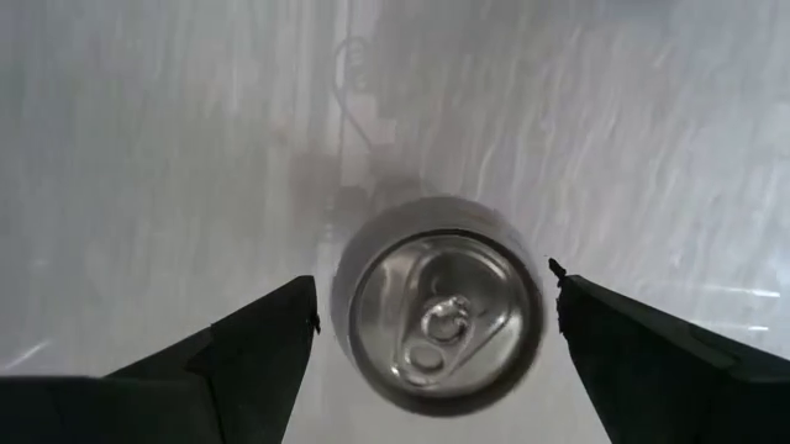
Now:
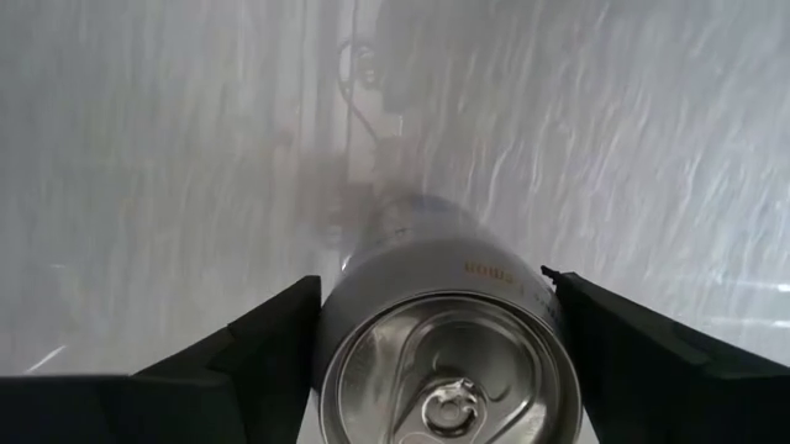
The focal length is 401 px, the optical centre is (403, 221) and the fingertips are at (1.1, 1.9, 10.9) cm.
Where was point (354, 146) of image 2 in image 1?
[347, 147]
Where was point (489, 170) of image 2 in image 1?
[475, 164]
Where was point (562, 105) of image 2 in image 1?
[543, 105]
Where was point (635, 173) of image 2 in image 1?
[606, 168]
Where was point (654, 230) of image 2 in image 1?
[620, 220]
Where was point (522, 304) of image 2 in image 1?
[499, 238]
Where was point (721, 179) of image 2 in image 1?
[678, 175]
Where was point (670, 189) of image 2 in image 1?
[636, 184]
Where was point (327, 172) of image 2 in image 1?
[321, 170]
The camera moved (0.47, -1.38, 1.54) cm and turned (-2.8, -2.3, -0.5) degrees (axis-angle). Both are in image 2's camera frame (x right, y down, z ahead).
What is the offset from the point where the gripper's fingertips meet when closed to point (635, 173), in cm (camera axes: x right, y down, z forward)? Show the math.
Same point in image 1: (606, 168)
Lens distortion: small
With the camera's turn undone = (606, 168) rotated by (2.8, 2.3, 0.5) degrees = (629, 148)
Disparity in y = 148 − 173 = -25 px
Pixels from centre = 148 − 221 = -73 px
Depth = (focal length × move down − pixels from centre × move ahead) ÷ disparity = (401 × (-1.38) − (-73) × 1.54) ÷ (-25) = (-553.38 − (-112.42)) ÷ (-25) = -440.96 ÷ (-25) = 17.6 cm
Right of the camera = (x − centre x) × depth ÷ focal length = (635 − 403) × 17.6 ÷ 401 = 10.2 cm
Down from the camera = (y − centre y) × depth ÷ focal length = (173 − 221) × 17.6 ÷ 401 = -2.1 cm
Offset = (right, down, depth) − fingertips = (10.2, -2.1, 17.6) − (1.1, 1.9, 10.9) = (9.1, -4.0, 6.7) cm
Between the fingers? no
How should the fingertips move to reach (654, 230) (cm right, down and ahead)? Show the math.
Same point in image 1: (620, 220)
Lens distortion: small
With the camera's turn undone = (620, 220) rotated by (2.8, 2.3, 0.5) degrees = (642, 202)
Disparity in y = 202 − 230 = -28 px
Pixels from centre = 202 − 221 = -19 px
Depth = (focal length × move down − pixels from centre × move ahead) ÷ disparity = (401 × (-1.38) − (-19) × 1.54) ÷ (-28) = (-553.38 − (-29.26)) ÷ (-28) = -524.12 ÷ (-28) = 18.7 cm
Right of the camera = (x − centre x) × depth ÷ focal length = (654 − 403) × 18.7 ÷ 401 = 11.7 cm
Down from the camera = (y − centre y) × depth ÷ focal length = (230 − 221) × 18.7 ÷ 401 = 0.4 cm
Offset = (right, down, depth) − fingertips = (11.7, 0.4, 18.7) − (1.1, 1.9, 10.9) = (10.6, -1.5, 7.8) cm
Between the fingers? no
